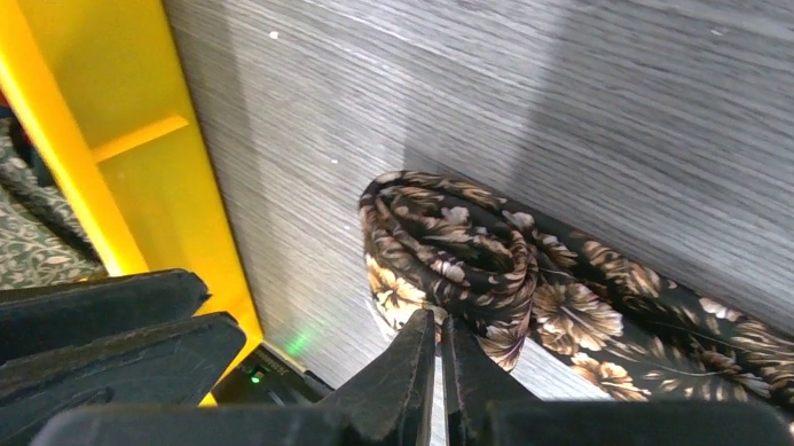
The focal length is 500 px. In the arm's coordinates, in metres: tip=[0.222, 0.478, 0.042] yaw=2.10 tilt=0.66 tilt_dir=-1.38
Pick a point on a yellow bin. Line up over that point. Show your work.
Yellow bin: at (72, 37)
Where the gripper would land: (483, 275)
Offset right in the image ≈ -0.131 m
Offset up in the image ≈ 0.065 m
Image right, in the arm's axes = (cos(yaw), sin(yaw)) = (cos(2.10), sin(2.10)) = (-0.505, 0.863)
Image up, in the arm's axes = (-sin(yaw), cos(yaw)) = (-0.863, -0.505)
Move = offset right × image right + offset up × image up = -0.131 × (-0.505, 0.863) + 0.065 × (-0.863, -0.505) = (0.010, -0.146) m
Goal = tip + move = (0.222, 0.478) + (0.010, -0.146) = (0.232, 0.332) m
Length of the move = √(0.010² + (-0.146)²) = 0.146 m
Lined up before the move (within 0.02 m)? 0.146 ≥ 0.02, so no
